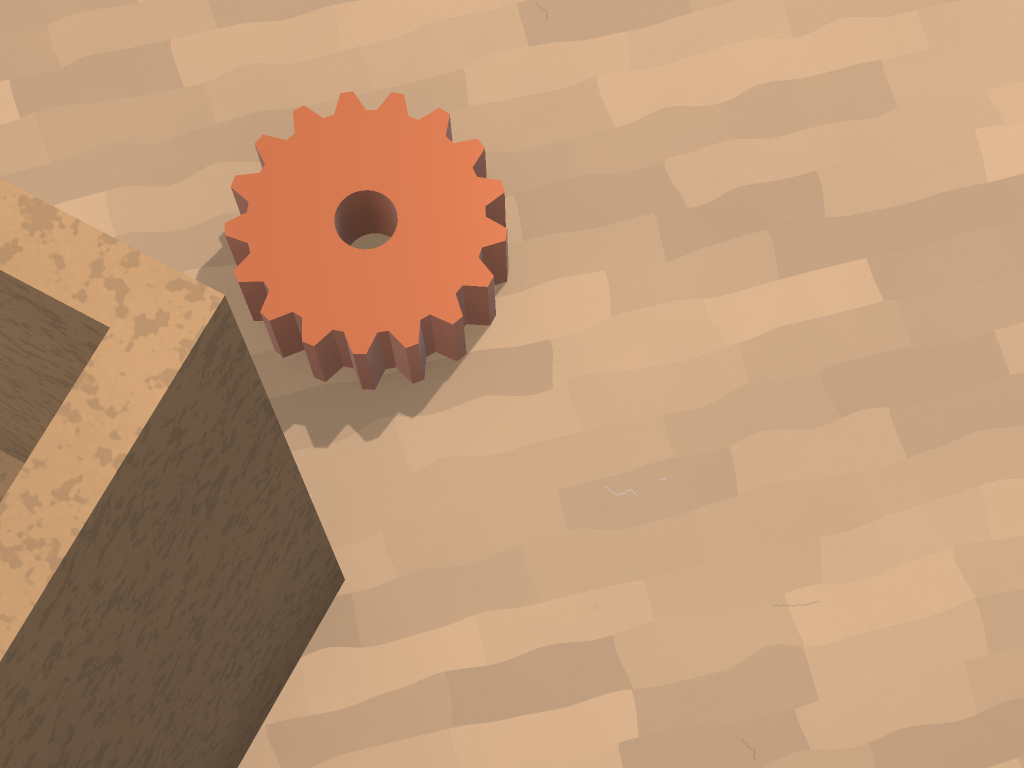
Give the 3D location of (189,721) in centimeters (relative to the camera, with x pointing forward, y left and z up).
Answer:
(35.0, 5.4, -5.7)

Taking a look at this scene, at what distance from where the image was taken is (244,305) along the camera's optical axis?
1.434 ft

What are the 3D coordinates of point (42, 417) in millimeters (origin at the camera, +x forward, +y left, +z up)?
(354, 80, -6)

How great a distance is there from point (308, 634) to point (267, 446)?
107 millimetres

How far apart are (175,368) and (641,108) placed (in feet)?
0.70

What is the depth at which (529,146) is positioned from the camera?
1.467ft

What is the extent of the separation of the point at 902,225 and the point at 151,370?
22.8cm

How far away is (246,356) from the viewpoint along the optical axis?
27.9cm

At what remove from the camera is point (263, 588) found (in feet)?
1.16

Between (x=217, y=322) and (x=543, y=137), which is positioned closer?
(x=217, y=322)

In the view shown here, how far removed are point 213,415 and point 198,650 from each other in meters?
0.07

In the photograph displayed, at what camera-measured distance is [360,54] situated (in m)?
0.45

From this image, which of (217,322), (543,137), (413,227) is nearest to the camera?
(217,322)

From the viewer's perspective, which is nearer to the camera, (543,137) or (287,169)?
(287,169)

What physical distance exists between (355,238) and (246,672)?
0.11m

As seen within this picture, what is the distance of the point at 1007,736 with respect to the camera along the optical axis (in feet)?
1.34

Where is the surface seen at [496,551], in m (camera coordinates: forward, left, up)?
(0.421, 0.003, -0.034)

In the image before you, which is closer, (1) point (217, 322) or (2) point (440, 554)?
(1) point (217, 322)

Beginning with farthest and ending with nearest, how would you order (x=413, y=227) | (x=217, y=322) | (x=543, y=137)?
(x=543, y=137) → (x=413, y=227) → (x=217, y=322)

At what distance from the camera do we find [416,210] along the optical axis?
0.42 metres

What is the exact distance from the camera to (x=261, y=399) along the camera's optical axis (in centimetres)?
29.6

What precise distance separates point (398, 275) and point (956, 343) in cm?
11.7

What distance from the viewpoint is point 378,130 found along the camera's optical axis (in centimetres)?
42.3
